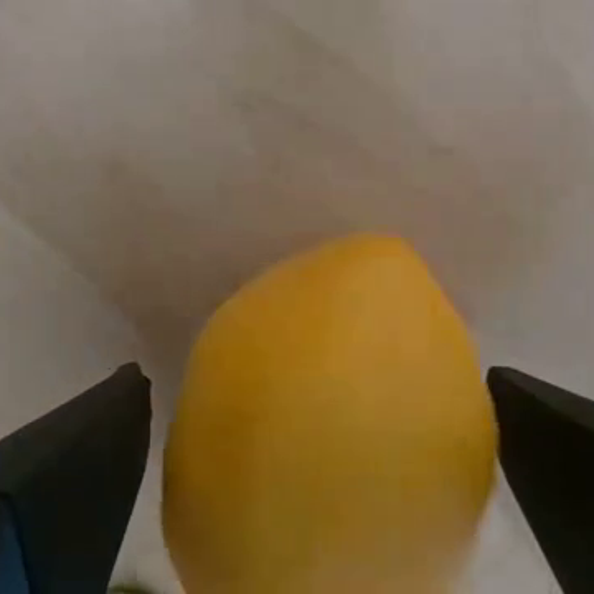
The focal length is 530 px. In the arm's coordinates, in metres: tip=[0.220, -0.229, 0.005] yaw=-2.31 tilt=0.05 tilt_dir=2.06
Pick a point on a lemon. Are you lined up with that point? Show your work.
Lemon: pixel (329, 411)
Where the gripper would land: (324, 389)
Gap right in the image ≈ -0.003 m
Gap up in the image ≈ 0.016 m, after correcting for the viewing angle (in raw pixels, the point is below the landing spot)
Image right, in the arm's axes = (cos(yaw), sin(yaw)) = (cos(-2.31), sin(-2.31)) = (-0.674, -0.739)
Image up, in the arm's axes = (-sin(yaw), cos(yaw)) = (0.739, -0.674)
Move = gap right × image right + gap up × image up = -0.003 × (-0.674, -0.739) + 0.016 × (0.739, -0.674) = (0.014, -0.009) m
Goal = tip + move = (0.220, -0.229) + (0.014, -0.009) = (0.234, -0.238) m
Length of the move = √(0.014² + (-0.009)²) = 0.017 m
Lined up (within 0.02 m)? 0.017 < 0.02, so yes
